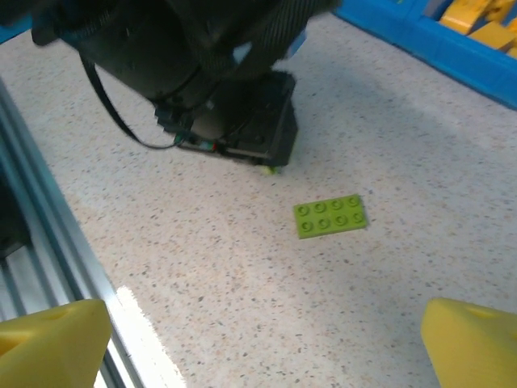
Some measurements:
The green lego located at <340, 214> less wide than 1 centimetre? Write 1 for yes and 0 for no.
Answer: 0
